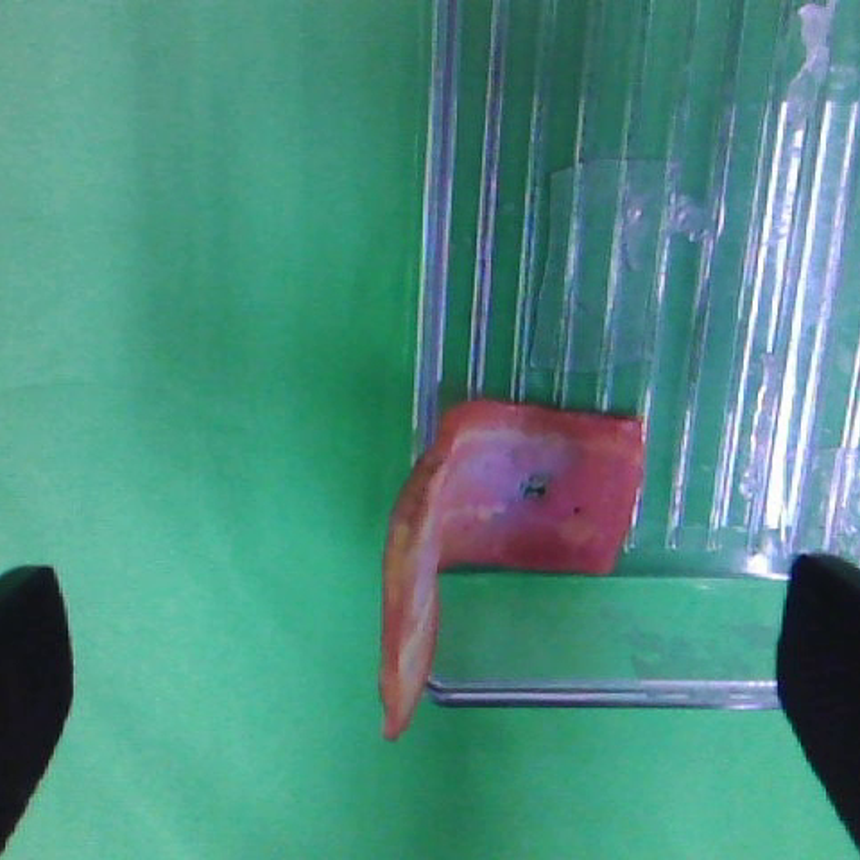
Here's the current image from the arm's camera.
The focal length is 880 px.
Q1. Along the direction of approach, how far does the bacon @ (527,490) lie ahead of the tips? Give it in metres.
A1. 0.101

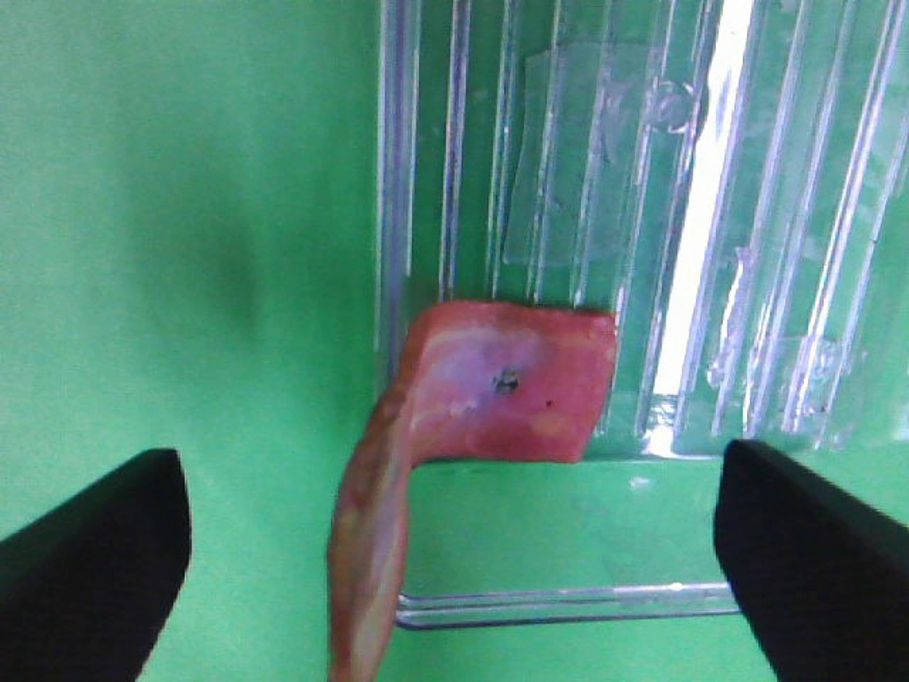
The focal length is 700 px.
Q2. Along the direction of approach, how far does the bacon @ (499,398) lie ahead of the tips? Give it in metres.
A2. 0.057

